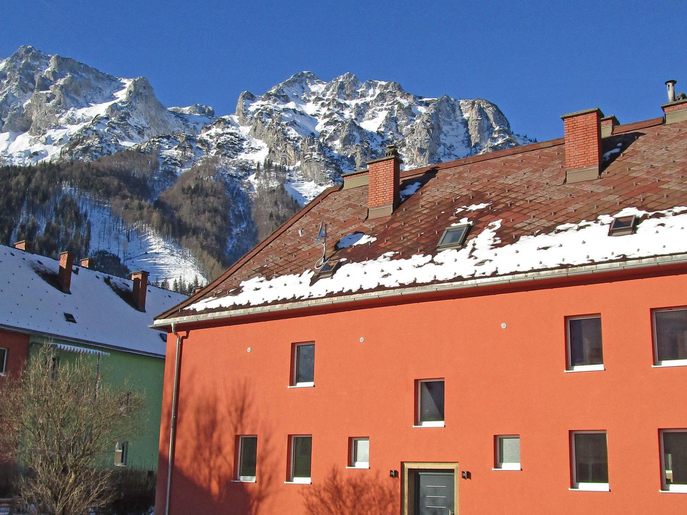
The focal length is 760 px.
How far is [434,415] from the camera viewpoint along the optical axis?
1777 centimetres

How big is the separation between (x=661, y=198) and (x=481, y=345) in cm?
514

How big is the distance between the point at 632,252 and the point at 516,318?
2855mm

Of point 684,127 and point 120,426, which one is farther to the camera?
point 120,426

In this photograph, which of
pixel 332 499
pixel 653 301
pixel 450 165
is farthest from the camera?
pixel 450 165

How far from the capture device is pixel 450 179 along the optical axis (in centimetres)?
2297

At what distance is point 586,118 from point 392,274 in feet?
21.4

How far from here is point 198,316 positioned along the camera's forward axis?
2177 cm

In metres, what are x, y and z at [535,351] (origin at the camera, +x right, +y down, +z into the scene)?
(4.17, 2.03, 16.47)

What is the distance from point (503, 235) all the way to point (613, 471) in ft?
19.7

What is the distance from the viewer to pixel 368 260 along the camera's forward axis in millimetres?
20314

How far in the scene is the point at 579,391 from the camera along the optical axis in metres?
15.7

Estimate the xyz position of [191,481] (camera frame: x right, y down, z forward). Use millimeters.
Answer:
(-4268, 6286, 21068)

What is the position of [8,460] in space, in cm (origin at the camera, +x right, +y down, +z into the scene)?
(-1402, 849, 3143)

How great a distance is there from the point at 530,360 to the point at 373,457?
4.54m

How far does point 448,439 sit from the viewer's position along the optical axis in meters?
17.2

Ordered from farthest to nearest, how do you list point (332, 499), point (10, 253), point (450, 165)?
point (10, 253)
point (450, 165)
point (332, 499)

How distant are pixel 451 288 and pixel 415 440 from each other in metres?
3.64

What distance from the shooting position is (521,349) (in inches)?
656

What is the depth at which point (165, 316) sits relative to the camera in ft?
75.9

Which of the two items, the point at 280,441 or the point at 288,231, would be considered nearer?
the point at 280,441

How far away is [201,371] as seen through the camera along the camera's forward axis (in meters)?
22.0
